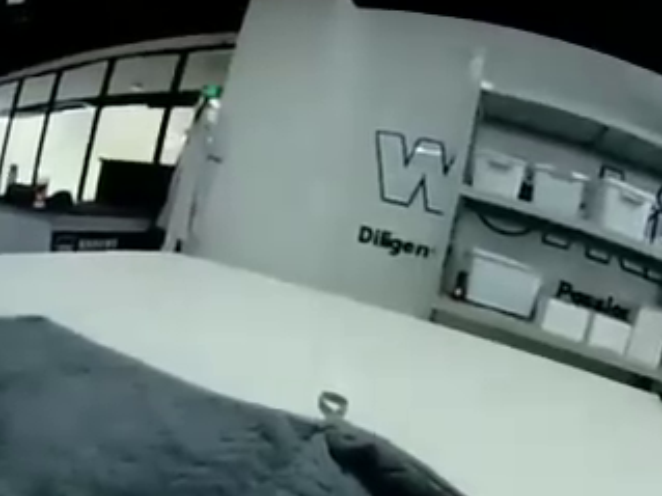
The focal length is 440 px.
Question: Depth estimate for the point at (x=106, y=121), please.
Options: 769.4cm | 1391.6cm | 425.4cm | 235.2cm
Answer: 425.4cm

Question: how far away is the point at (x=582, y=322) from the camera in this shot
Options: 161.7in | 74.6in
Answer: 74.6in

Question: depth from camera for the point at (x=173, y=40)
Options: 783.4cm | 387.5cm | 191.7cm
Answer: 387.5cm

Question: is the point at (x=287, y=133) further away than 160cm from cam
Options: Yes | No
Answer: Yes

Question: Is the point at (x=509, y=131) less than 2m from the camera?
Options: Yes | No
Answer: No

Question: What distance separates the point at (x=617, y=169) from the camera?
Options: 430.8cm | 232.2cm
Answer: 232.2cm

